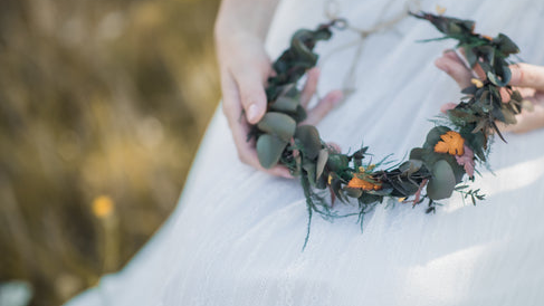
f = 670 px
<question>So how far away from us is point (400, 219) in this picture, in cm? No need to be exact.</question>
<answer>about 56 cm</answer>
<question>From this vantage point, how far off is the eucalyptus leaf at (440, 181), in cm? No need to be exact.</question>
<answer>about 53 cm</answer>
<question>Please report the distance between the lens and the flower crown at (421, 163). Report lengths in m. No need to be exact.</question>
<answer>about 0.54 m</answer>
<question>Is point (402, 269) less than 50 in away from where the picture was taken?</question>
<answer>yes</answer>
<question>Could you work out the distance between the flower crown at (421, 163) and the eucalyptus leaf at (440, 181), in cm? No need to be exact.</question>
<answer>about 2 cm</answer>
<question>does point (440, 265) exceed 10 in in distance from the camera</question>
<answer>yes</answer>
